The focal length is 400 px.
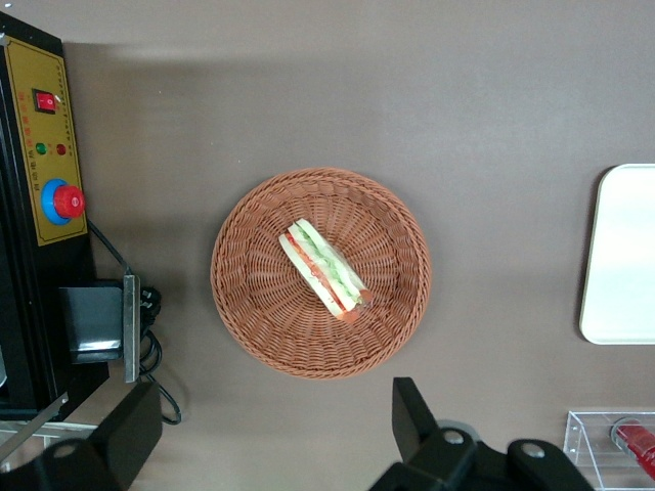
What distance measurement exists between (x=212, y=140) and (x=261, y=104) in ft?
0.275

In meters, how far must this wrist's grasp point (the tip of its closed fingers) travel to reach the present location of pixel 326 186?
0.381

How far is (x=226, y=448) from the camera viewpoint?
0.653 metres

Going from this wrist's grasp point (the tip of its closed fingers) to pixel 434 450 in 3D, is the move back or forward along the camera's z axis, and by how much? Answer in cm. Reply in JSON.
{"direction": "back", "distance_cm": 6.3}

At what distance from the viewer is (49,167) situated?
1.578 feet

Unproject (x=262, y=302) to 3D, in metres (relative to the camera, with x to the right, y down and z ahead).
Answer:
(-0.099, 0.075, 0.583)

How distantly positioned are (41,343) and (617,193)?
0.775 meters

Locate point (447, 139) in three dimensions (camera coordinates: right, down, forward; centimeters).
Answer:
(16.0, -15.2, 54.1)

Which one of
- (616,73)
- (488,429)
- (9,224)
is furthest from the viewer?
(488,429)

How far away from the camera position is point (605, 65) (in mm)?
518

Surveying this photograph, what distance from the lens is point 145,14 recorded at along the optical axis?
0.514 meters

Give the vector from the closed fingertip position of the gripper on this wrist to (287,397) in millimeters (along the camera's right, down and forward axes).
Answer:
(-57, 181, 467)

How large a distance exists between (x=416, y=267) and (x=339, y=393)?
0.246 metres

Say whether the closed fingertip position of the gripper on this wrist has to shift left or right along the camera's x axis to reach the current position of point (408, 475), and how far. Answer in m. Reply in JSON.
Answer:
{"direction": "right", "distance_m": 0.029}

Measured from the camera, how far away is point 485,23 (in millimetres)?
509

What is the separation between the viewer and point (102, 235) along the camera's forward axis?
573mm

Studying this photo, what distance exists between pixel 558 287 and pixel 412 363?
0.797ft

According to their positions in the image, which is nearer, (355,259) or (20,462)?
(355,259)

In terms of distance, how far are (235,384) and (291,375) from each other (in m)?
0.089

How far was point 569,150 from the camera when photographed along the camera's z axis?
0.541m

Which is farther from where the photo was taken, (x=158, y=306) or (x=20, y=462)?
(x=20, y=462)

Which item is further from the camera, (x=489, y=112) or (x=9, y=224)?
(x=489, y=112)

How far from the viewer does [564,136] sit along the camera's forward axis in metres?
0.537

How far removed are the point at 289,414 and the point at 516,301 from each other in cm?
39.5

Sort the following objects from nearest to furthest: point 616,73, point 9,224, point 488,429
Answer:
1. point 9,224
2. point 616,73
3. point 488,429

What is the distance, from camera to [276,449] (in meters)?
0.652

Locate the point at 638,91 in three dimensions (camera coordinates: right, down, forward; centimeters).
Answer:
(40.8, -21.1, 52.4)
